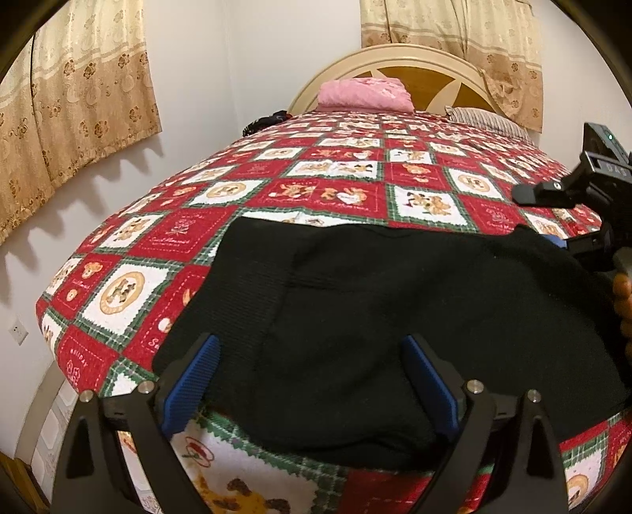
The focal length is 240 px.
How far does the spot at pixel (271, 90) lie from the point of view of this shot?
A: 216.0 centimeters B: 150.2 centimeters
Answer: B
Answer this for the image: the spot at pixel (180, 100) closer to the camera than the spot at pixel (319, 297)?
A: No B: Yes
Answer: A
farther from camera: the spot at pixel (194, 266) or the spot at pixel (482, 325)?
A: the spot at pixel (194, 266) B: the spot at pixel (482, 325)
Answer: A
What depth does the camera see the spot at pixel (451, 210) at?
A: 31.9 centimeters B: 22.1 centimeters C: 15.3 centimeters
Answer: B
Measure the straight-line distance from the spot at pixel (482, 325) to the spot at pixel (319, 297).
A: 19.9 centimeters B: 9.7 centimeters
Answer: B
